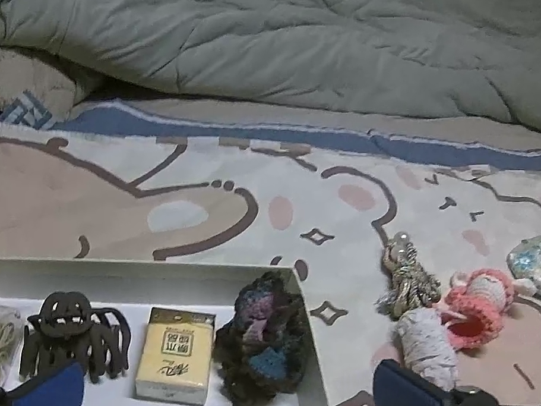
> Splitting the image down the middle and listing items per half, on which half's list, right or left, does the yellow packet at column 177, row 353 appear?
left
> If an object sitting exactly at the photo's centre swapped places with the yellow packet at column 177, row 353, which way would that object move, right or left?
left
